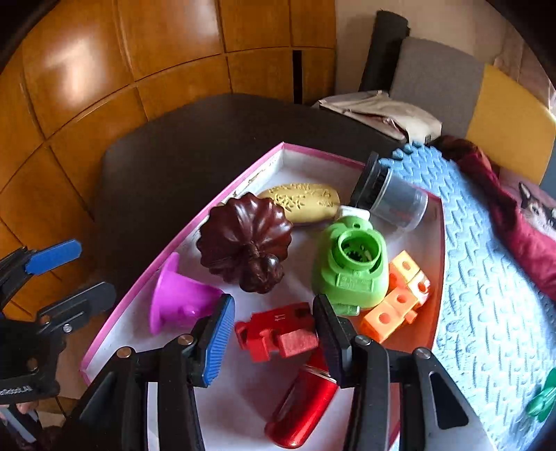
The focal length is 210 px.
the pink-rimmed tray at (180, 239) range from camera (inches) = 6.1
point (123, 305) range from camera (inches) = 4.8
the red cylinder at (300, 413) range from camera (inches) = 3.3
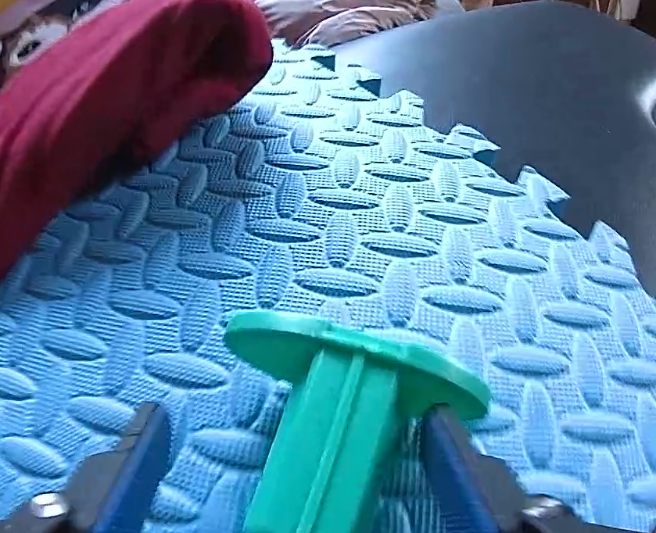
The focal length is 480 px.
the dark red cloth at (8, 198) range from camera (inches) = 6.8
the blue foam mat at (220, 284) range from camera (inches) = 7.1
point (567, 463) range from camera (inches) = 5.2
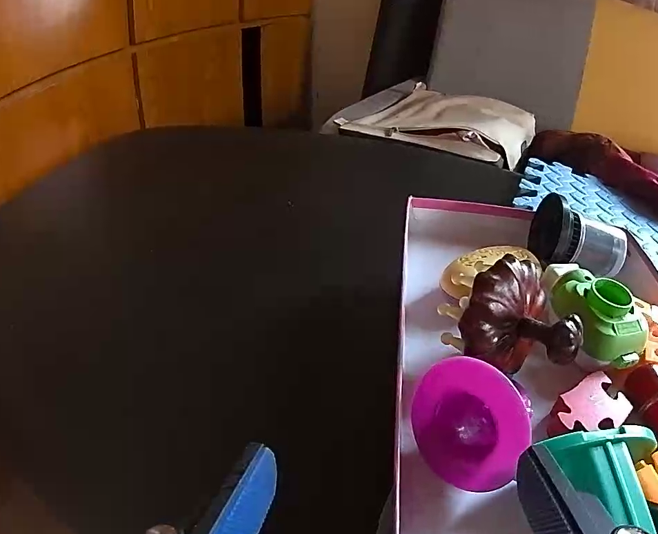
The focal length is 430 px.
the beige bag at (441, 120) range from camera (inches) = 26.7
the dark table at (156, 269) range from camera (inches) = 13.1
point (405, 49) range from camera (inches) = 41.5
